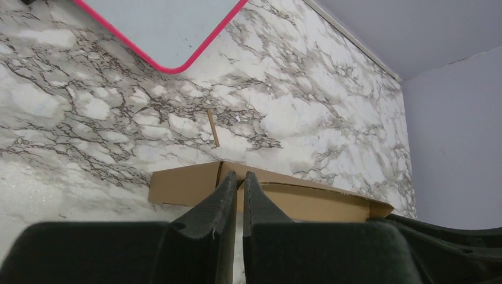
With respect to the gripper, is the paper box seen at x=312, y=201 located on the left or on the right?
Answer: right
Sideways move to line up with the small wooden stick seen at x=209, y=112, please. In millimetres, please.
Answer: 47 millimetres to the left
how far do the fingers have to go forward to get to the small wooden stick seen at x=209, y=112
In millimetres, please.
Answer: 161 millimetres
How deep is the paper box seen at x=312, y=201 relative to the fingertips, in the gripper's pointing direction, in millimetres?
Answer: 23 millimetres
